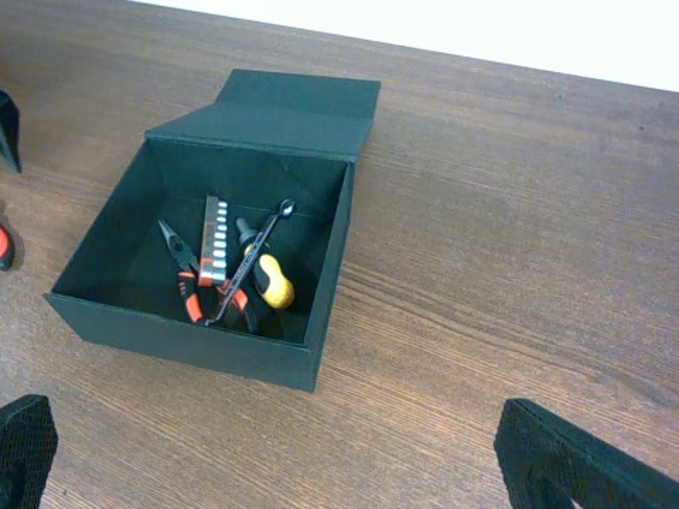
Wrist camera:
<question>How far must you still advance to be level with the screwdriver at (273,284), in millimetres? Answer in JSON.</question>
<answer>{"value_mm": 268}</answer>
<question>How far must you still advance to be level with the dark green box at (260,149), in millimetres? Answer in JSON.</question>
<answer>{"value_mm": 342}</answer>
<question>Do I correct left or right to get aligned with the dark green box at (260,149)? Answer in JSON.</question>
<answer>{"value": "left"}</answer>
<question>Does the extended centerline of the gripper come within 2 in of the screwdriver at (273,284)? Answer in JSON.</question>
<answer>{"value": false}</answer>
